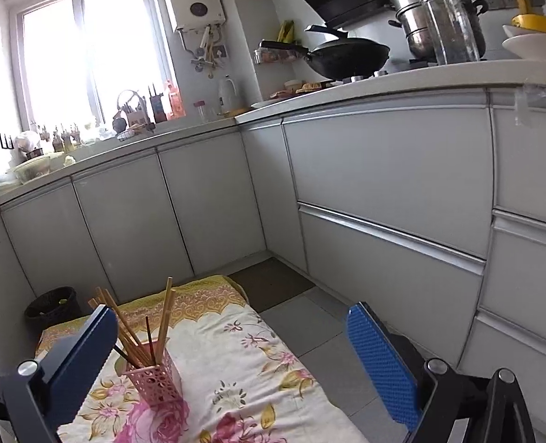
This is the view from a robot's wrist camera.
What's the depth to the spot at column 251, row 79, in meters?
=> 1.57m.
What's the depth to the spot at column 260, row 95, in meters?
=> 1.57m.
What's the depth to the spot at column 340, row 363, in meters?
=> 0.82m.
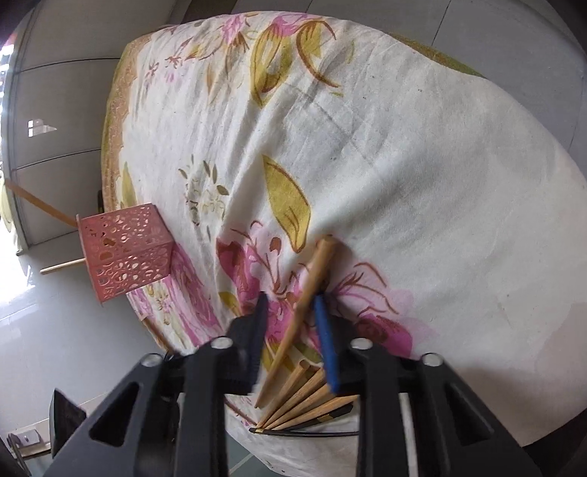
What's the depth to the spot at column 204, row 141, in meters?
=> 0.15m.
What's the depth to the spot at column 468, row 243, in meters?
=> 0.07m.
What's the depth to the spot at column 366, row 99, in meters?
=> 0.08m.
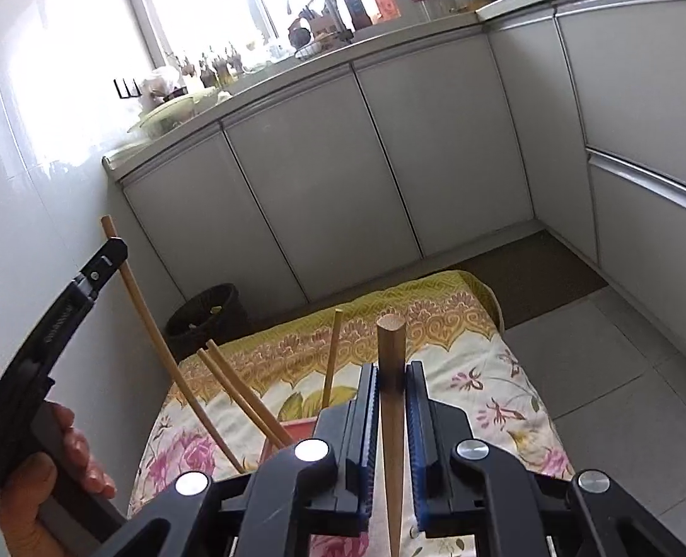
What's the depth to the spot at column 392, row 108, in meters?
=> 1.01m.
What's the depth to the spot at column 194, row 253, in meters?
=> 1.21m.
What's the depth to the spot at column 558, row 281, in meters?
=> 0.99m.
